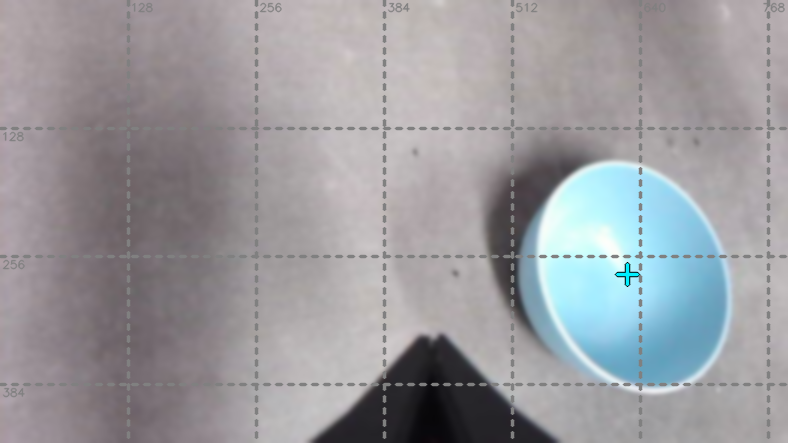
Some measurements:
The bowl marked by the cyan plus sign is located 10.6 inches from the end effector's fingertips.
